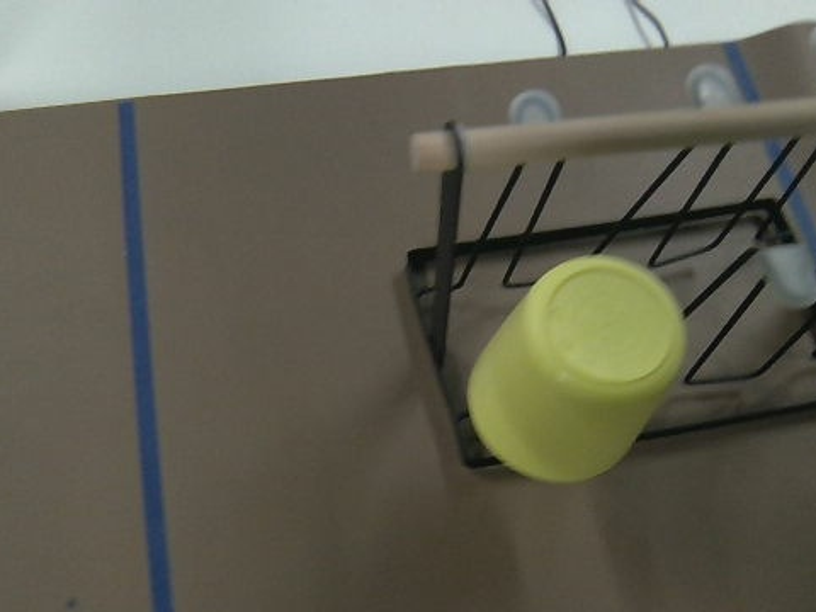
Teleop here, how wide is the yellow-green cup so I can set the jaws? In cm, please.
Answer:
6.4 cm
Please estimate the real-world length of the yellow-green cup, taking its longest visible dimension. In cm, please.
Answer:
9.7 cm
Find the real distance, not the image one, between the yellow-green cup near (577,368) and the wooden bar near (675,131). In cm, please.
Answer:
9.4 cm
